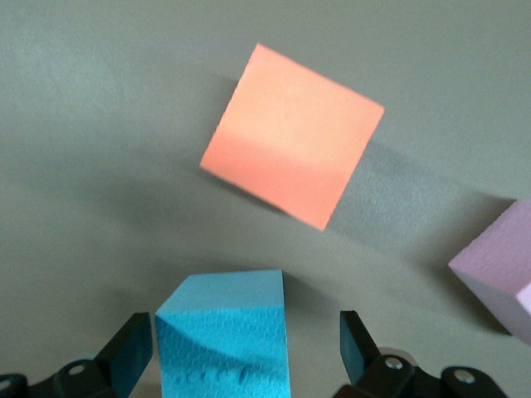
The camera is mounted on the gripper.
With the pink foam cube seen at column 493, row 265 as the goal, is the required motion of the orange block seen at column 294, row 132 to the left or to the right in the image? right
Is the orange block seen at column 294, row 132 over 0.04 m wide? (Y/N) Y
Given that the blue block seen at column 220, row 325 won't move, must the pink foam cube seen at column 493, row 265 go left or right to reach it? left
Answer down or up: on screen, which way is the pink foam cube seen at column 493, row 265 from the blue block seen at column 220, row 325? up
